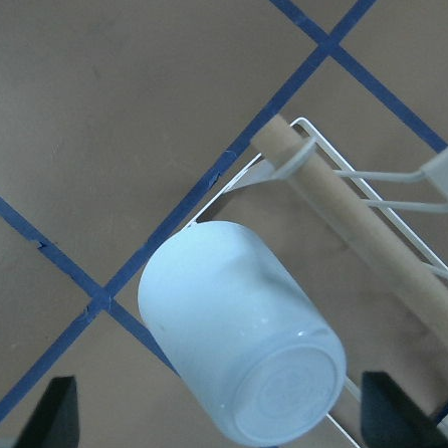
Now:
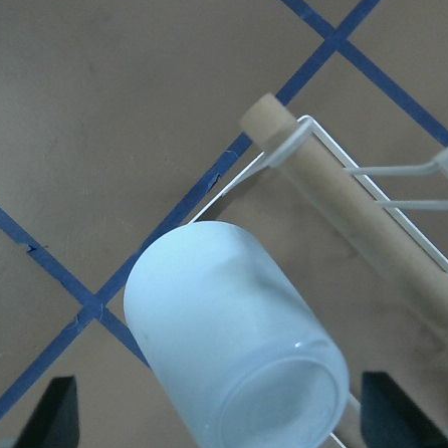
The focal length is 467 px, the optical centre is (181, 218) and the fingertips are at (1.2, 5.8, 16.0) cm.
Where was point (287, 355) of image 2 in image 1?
[293, 342]
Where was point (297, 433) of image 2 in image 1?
[301, 410]
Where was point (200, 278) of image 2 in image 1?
[211, 275]
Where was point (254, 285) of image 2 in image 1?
[261, 281]
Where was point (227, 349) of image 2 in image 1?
[239, 338]
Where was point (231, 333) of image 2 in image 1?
[242, 325]
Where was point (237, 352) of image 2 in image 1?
[248, 342]
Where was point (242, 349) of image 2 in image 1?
[252, 338]
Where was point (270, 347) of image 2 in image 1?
[278, 336]
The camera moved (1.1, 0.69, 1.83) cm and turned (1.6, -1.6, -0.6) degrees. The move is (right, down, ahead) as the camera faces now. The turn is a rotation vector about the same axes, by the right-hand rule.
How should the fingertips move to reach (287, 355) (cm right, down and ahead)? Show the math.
In image 1: (293, 342)
Lens distortion: small
Corrected for the turn = (293, 342) rotated by (-1.6, 1.6, 0.6) degrees = (306, 358)
Shift in x = 306 − 287 = 19 px
Pixels from centre = 306 − 181 = 125 px
Depth = (focal length × move right − pixels from centre × move ahead) / shift = (467 × 1.1 − 125 × 1.83) / 19 = (513.7 − 228.75) / 19 = 284.95 / 19 = 15.0 cm
Right of the camera = (x − centre x) × depth / focal length = (287 − 181) × 15.0 / 467 = 3.4 cm
Down from the camera = (y − centre y) × depth / focal length = (355 − 218) × 15.0 / 467 = 4.4 cm
Offset = (right, down, depth) − fingertips = (3.4, 4.4, 15.0) − (1.2, 5.8, 16.0) = (2.2, -1.4, -1.0) cm
Between the fingers? maybe
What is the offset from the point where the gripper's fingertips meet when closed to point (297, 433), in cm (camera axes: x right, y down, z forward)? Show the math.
In image 1: (301, 410)
Lens distortion: small
Corrected for the turn = (301, 410) rotated by (-1.6, 1.6, 0.6) degrees = (314, 428)
Shift in x = 314 − 297 = 17 px
Pixels from centre = 314 − 181 = 133 px
Depth = (focal length × move right − pixels from centre × move ahead) / shift = (467 × 1.1 − 133 × 1.83) / 17 = (513.7 − 243.39) / 17 = 270.31 / 17 = 15.9 cm
Right of the camera = (x − centre x) × depth / focal length = (297 − 181) × 15.9 / 467 = 3.9 cm
Down from the camera = (y − centre y) × depth / focal length = (433 − 218) × 15.9 / 467 = 7.3 cm
Offset = (right, down, depth) − fingertips = (3.9, 7.3, 15.9) − (1.2, 5.8, 16.0) = (2.7, 1.5, -0.1) cm
Between the fingers? maybe
